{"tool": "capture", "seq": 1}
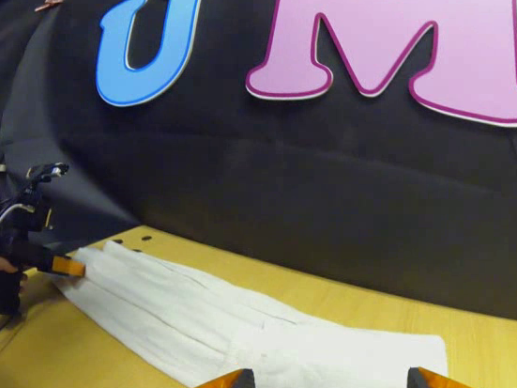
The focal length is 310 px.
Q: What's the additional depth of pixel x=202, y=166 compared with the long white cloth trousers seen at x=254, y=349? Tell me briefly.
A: 20.2 cm farther.
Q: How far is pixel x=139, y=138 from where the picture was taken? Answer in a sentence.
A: The camera is 56.3 cm from pixel x=139, y=138.
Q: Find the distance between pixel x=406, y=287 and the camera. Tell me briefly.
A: 40.9 cm or so.
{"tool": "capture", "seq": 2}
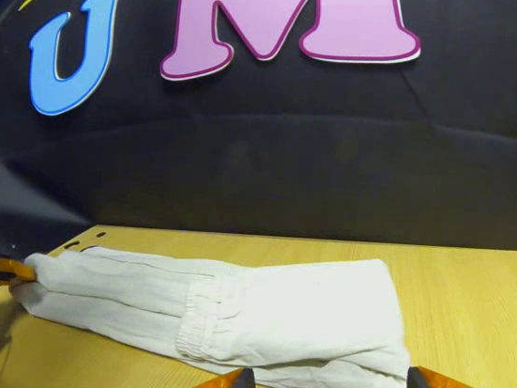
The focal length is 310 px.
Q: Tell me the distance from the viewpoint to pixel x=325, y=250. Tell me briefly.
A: Approximately 48.9 cm.
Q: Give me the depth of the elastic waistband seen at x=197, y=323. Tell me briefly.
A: Somewhere near 27.8 cm.
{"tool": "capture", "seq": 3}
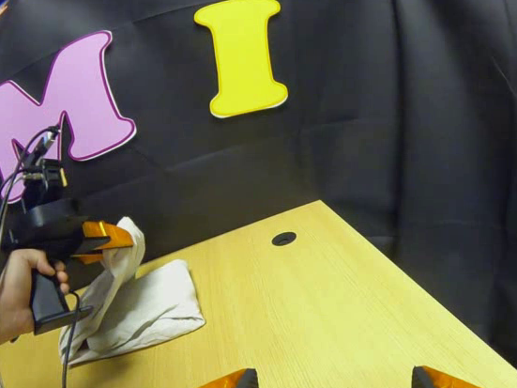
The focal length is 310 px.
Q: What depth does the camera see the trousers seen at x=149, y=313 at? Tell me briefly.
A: Depth: 45.9 cm.
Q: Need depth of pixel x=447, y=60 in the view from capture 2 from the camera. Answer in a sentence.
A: It's about 30.0 cm away.
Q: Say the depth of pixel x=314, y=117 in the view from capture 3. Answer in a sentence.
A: I'd estimate 66.3 cm.
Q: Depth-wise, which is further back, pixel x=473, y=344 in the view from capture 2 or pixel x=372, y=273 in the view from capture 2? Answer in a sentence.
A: Pixel x=372, y=273 in the view from capture 2, it's more distant.
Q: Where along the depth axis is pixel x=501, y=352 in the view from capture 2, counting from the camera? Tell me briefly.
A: Roughly 20.0 cm.
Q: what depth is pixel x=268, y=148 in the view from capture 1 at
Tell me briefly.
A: 42.9 cm.
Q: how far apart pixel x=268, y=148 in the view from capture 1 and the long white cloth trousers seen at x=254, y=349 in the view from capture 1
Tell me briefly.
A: Just about 30.1 cm.
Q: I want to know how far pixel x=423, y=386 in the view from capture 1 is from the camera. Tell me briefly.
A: 9.2 cm, roughly.
